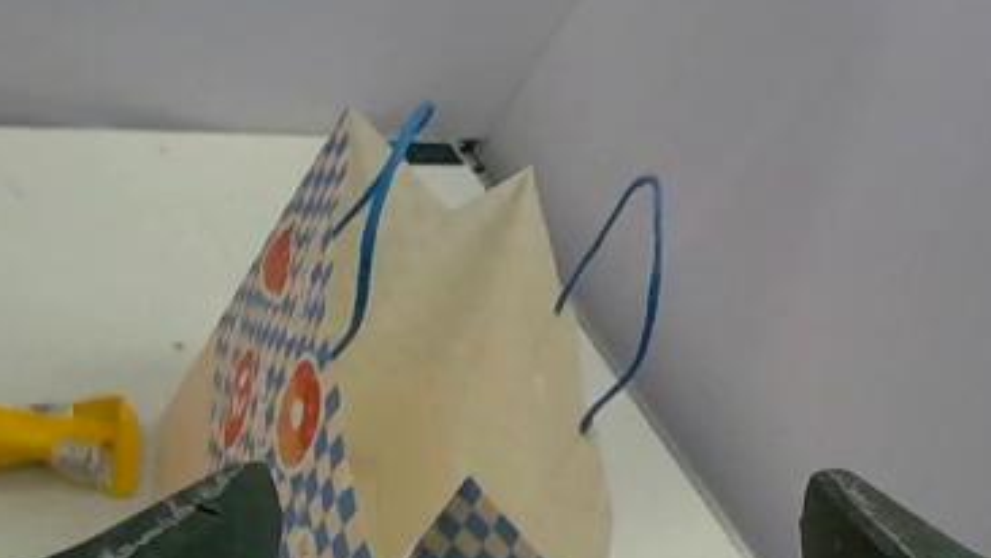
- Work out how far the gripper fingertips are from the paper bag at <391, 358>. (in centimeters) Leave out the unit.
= 30.5
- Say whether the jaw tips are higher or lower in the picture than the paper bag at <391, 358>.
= lower
